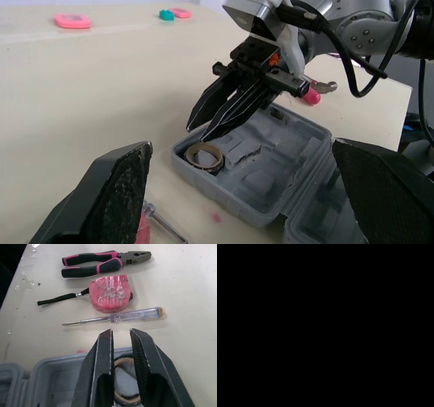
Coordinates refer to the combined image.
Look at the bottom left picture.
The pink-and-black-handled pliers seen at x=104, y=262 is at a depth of 211 mm.
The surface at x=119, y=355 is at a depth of 132 mm.
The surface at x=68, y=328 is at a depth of 180 mm.
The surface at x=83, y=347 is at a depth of 164 mm.
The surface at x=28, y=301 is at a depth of 210 mm.
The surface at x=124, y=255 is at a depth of 227 mm.
